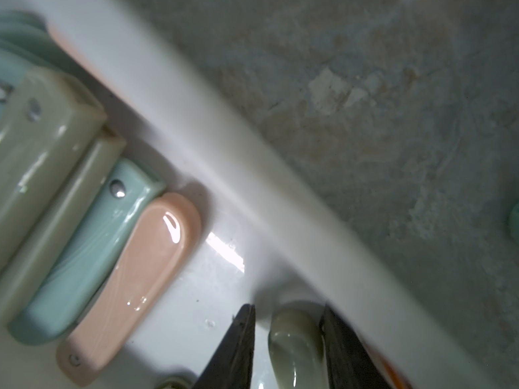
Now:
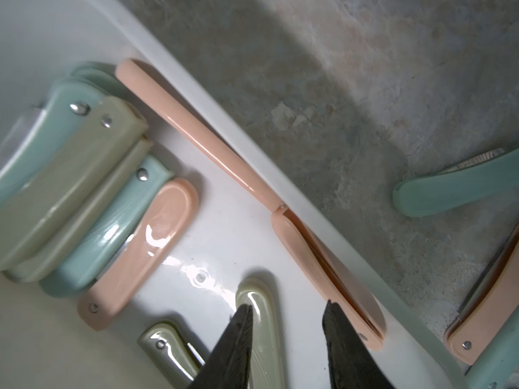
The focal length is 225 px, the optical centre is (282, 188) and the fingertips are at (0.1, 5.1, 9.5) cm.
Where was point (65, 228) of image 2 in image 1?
[15, 266]
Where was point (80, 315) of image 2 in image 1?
[60, 366]
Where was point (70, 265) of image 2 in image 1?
[39, 306]
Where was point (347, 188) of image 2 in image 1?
[430, 207]
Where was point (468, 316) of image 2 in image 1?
out of view
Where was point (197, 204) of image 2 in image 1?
[199, 229]
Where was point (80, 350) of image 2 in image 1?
out of view
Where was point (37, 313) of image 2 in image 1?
[7, 363]
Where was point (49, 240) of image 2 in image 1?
out of view
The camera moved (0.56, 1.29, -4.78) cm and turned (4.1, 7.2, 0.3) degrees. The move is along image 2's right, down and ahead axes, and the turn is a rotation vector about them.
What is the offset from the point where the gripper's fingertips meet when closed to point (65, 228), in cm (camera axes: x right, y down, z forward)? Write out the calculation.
Match in image 1: (15, 266)
Lens distortion: small
Corrected for the turn = (15, 266) rotated by (-4.1, -7.2, -0.3) degrees = (-76, 303)
Parallax in x = -76 − 65 = -141 px
Pixels from centre = -76 − 282 = -358 px
Depth = (focal length × move right − pixels from centre × move ahead) / parallax = (225 × 0.56 − (-358) × (-4.78)) / (-141) = (126 − 1711.24) / (-141) = -1585.24 / (-141) = 11.2 cm
Right of the camera = (x − centre x) × depth / focal length = (65 − 282) × 11.2 / 225 = -10.8 cm
Down from the camera = (y − centre y) × depth / focal length = (228 − 188) × 11.2 / 225 = 2.0 cm
From the fingertips = (right, down, depth) − fingertips = (-10.8, 2.0, 11.2) − (0.1, 5.1, 9.5) = (-10.9, -3.1, 1.7) cm
Would the fingertips close on that exact spot? no
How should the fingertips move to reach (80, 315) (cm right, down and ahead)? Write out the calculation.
Match in image 1: (60, 366)
Lens distortion: small
Corrected for the turn = (60, 366) rotated by (-4.1, -7.2, -0.3) degrees = (-23, 427)
Parallax in y = 427 − 315 = 112 px
Pixels from centre = 427 − 188 = 239 px
Depth = (focal length × move down − pixels from centre × move ahead) / parallax = (225 × 1.29 − 239 × (-4.78)) / 112 = (290.25 − (-1142.42)) / 112 = 1432.67 / 112 = 12.8 cm
Right of the camera ≈ -11.6 cm
Down from the camera ≈ 6.8 cm
From the fingertips = (right, down, depth) − fingertips = (-11.6, 6.8, 12.8) − (0.1, 5.1, 9.5) = (-11.7, 1.7, 3.3) cm
Would the fingertips close on that exact spot? no
